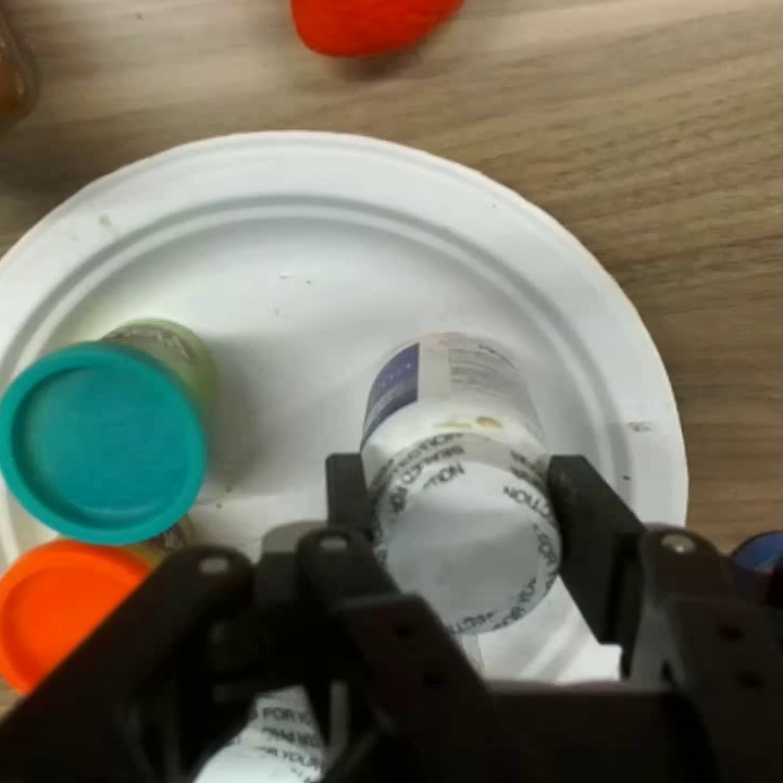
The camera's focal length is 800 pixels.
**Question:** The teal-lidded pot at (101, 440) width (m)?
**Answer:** 0.051

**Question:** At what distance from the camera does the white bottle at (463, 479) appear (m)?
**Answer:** 0.153

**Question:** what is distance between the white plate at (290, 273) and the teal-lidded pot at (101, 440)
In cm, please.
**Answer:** 7.2

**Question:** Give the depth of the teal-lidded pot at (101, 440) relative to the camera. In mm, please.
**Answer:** 191

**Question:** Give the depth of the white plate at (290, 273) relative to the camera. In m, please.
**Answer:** 0.224

